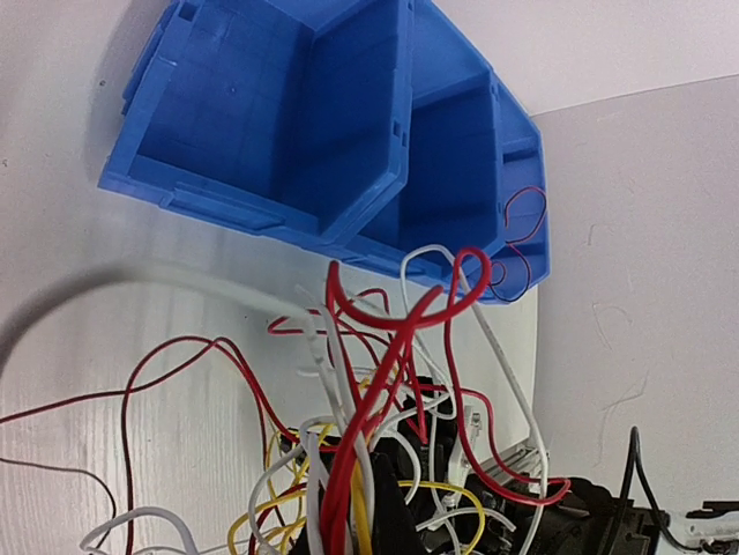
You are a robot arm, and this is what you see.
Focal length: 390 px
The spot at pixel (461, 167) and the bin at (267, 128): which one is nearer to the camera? the bin at (267, 128)
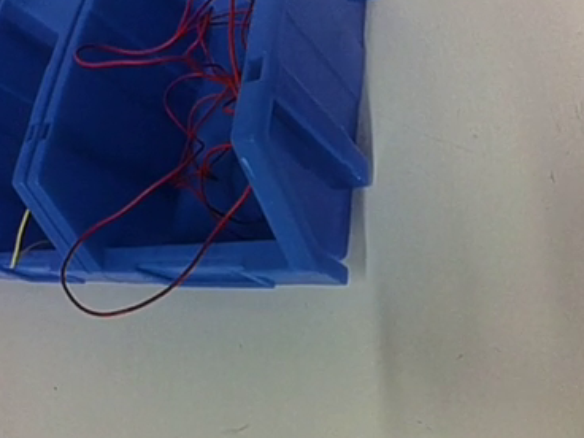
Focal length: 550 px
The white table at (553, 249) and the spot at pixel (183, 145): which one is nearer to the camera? the white table at (553, 249)
